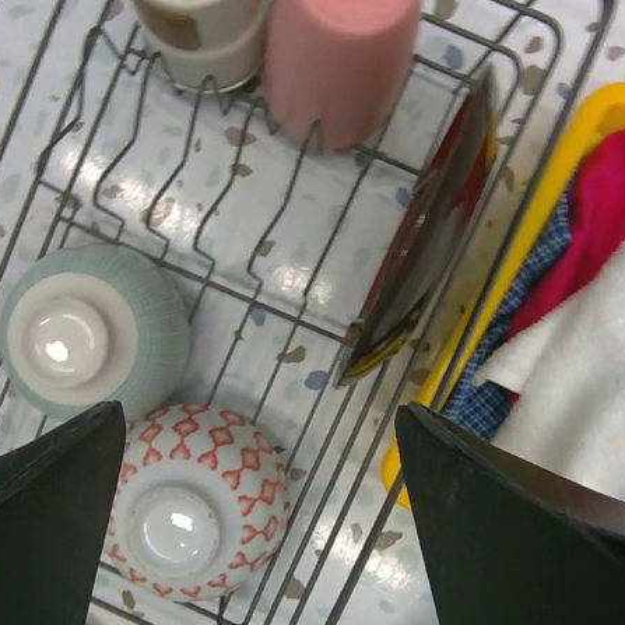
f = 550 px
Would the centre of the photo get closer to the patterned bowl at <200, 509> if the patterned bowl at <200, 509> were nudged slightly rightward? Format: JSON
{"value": "yes"}
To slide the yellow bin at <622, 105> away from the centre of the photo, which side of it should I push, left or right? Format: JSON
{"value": "left"}
